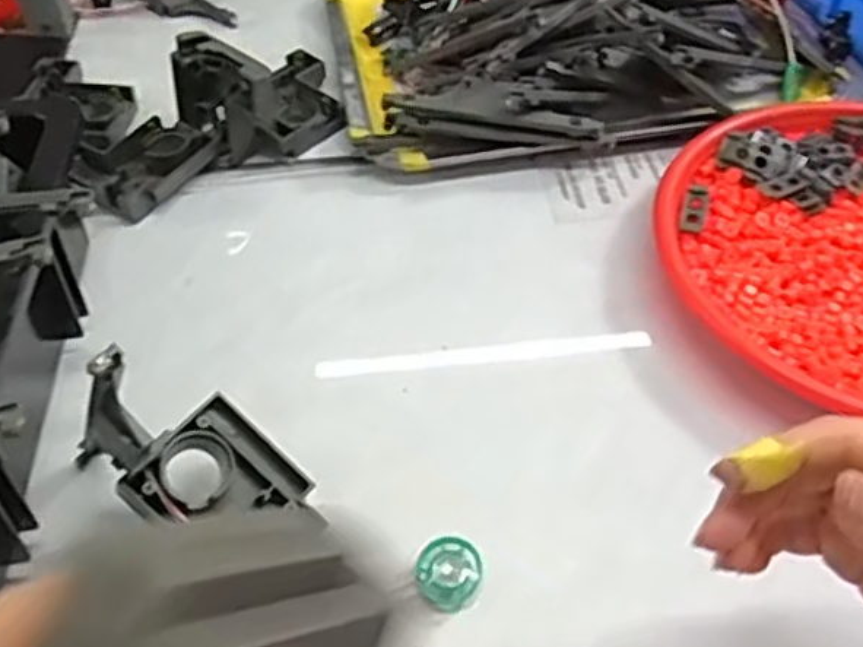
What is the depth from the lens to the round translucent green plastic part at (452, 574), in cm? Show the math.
Edge pixels: (448, 535), (448, 614)
Physical size parallel to the image plane ≈ 3.4 cm
Size in pixels = 614 - 535 = 79 px
Focal length ≈ 880 px
Distance from the camera = focal length · physical size / size in pixels = 880 · 3.4 / 79 = 37.9 cm
